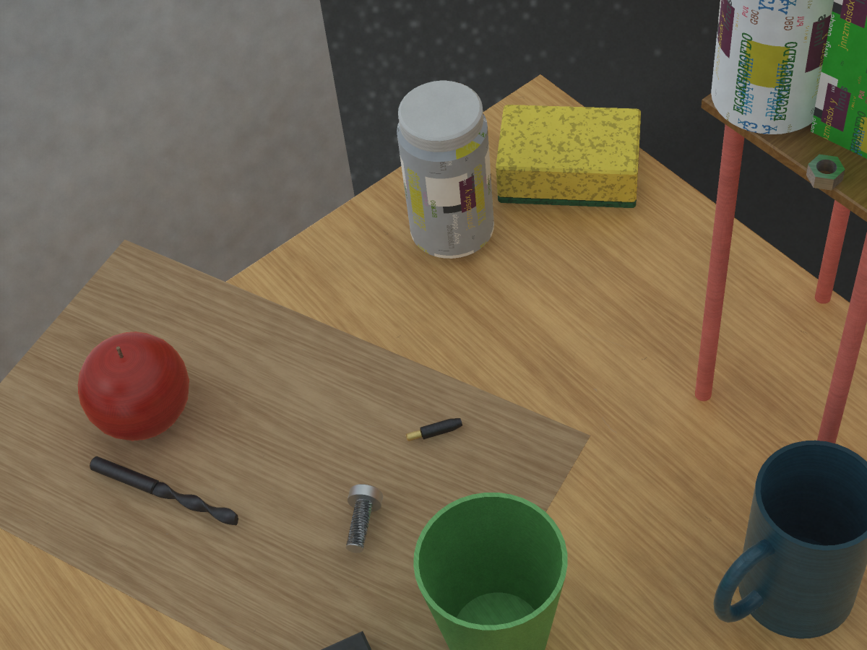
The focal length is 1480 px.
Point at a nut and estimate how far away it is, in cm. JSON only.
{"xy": [828, 166], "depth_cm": 76.3}
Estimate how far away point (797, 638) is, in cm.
91.7
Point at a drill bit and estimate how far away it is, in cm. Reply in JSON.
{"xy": [160, 490], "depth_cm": 100.9}
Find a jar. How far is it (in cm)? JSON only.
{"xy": [446, 168], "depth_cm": 103.7}
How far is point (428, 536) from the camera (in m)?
0.87
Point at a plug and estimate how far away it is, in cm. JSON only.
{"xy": [435, 429], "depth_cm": 102.1}
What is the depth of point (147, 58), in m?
1.42
